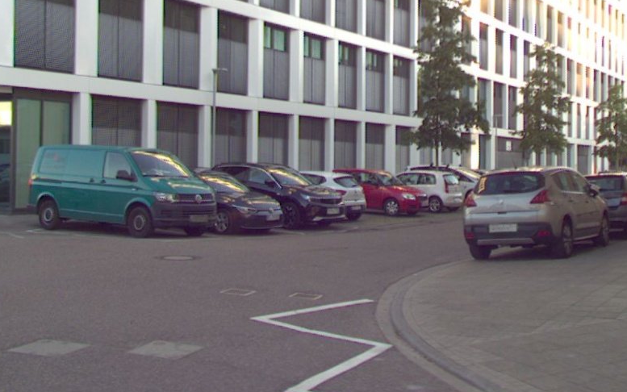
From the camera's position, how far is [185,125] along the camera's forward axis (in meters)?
27.5

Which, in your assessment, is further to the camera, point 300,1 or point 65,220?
point 300,1

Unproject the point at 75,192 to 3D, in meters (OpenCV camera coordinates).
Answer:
(-5.33, -0.10, 18.27)

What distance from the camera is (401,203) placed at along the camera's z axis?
26166 millimetres

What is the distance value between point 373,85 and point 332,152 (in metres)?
5.11

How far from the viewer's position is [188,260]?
41.8 feet

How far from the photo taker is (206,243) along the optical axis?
16097 mm

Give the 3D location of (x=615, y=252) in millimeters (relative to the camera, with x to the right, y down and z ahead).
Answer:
(5250, 955, 13914)

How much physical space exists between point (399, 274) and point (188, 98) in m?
16.3

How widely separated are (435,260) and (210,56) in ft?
51.8

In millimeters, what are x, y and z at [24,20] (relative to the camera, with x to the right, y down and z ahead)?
(-7933, -4698, 22171)

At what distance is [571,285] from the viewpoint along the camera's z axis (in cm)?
1043

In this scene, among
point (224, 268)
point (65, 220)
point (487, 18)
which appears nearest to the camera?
point (224, 268)

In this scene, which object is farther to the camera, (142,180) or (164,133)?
(164,133)

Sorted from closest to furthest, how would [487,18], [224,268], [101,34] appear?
1. [224,268]
2. [101,34]
3. [487,18]

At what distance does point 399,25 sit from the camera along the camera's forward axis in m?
40.4

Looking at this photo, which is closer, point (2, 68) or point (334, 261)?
point (334, 261)

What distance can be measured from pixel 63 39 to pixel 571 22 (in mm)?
52306

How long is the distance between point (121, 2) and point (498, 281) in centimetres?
1770

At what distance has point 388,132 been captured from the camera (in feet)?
129

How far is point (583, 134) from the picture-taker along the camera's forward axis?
68383 millimetres

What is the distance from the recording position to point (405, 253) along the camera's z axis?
15659mm

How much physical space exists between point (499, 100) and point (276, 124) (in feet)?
80.7
